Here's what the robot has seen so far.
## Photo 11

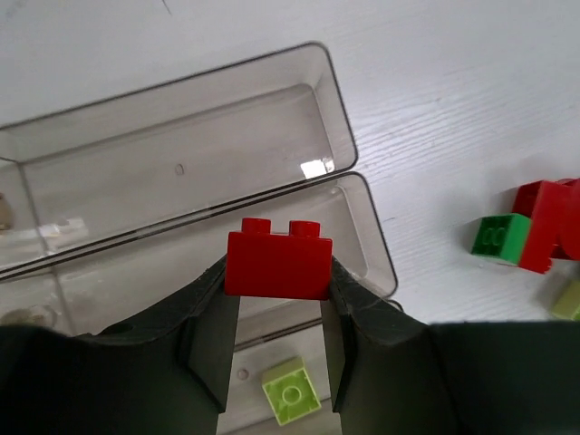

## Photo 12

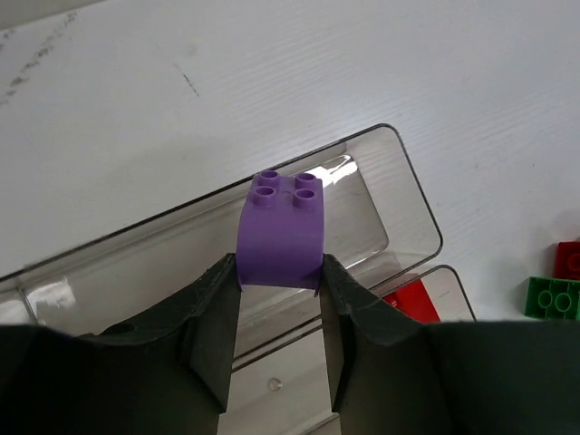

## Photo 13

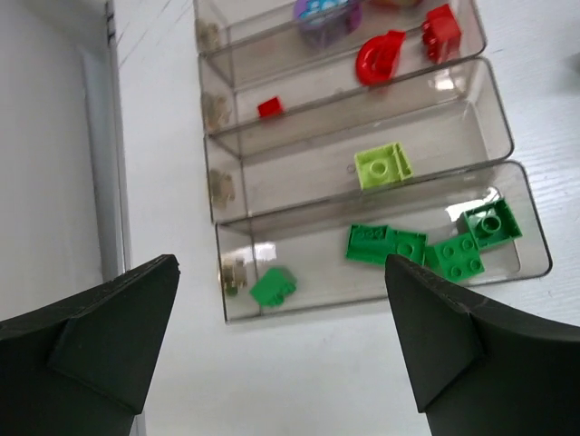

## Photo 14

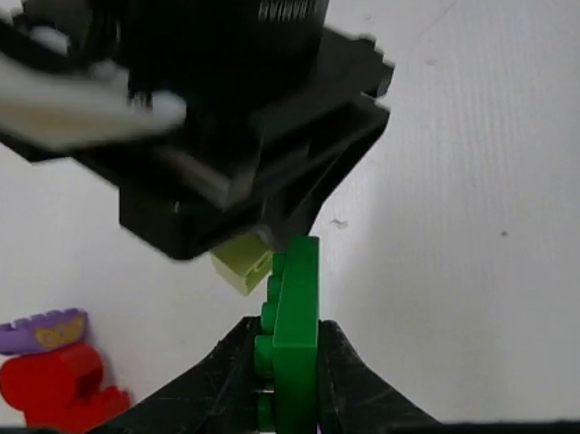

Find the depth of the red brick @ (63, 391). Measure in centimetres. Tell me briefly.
35.7 centimetres or so.

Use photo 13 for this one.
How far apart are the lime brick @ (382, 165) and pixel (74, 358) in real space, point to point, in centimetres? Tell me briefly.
About 23.8 centimetres.

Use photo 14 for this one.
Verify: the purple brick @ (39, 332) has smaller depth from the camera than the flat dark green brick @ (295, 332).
nope

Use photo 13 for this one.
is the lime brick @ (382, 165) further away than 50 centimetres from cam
nope

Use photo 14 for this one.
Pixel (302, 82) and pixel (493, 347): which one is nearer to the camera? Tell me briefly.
Pixel (302, 82) is closer.

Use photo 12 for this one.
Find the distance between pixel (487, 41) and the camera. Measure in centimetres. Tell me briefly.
I'd say 27.8 centimetres.

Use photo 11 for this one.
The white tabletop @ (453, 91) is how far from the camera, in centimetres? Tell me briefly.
Close to 27.3 centimetres.

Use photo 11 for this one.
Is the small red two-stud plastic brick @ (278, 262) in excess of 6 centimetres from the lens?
yep

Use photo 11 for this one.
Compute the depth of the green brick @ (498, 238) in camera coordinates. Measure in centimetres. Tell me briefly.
That's 24.4 centimetres.

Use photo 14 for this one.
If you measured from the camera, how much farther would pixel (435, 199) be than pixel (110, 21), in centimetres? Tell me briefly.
by 21.7 centimetres

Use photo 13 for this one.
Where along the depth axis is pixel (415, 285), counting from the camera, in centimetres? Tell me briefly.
It's roughly 11.3 centimetres from the lens.

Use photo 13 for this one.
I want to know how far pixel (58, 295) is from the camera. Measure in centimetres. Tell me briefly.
Approximately 39.9 centimetres.

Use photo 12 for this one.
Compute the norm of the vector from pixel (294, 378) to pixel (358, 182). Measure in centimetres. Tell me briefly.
Around 13.9 centimetres, point to point.

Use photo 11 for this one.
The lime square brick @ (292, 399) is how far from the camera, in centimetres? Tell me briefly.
It's roughly 24.3 centimetres from the lens.

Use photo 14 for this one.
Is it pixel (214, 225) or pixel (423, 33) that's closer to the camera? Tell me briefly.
The nearer one is pixel (214, 225).

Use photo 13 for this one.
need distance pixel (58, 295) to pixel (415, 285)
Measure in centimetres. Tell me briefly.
42.3 centimetres or so.

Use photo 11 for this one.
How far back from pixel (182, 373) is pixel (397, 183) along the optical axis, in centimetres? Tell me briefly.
About 19.9 centimetres.

